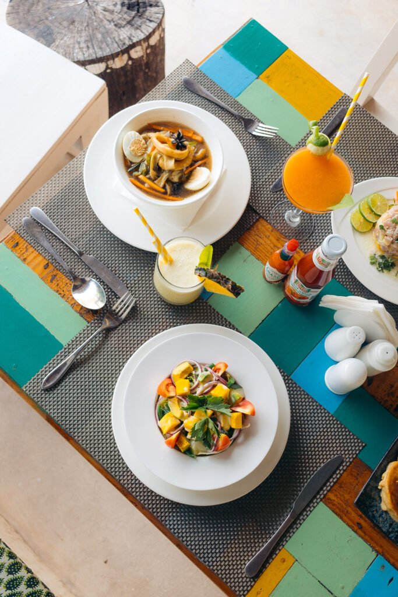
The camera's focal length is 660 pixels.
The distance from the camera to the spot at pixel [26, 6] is 134.4 cm.
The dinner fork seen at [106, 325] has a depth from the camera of 101.4 cm.
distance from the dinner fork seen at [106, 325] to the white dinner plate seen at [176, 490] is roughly 26.6 cm
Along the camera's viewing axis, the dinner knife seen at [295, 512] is 96.9 cm out.
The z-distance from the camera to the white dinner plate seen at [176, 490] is 95.0 cm.
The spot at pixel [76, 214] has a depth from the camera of 106.3 cm.
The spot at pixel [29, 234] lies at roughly 104.5 cm from the camera.
